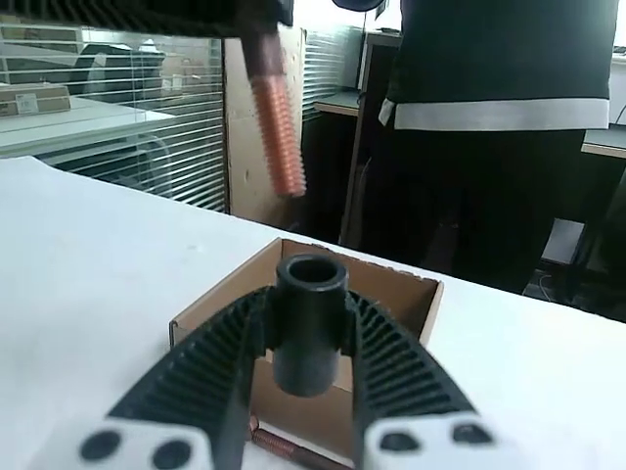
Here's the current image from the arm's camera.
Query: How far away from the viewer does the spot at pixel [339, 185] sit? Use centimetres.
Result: about 189.5 cm
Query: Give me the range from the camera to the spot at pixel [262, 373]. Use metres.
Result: about 0.264 m
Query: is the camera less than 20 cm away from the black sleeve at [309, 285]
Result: yes
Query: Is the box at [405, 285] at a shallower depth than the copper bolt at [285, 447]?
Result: no
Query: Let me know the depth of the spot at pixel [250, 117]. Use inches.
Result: about 48.4 in
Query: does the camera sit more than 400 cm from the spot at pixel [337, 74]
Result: no
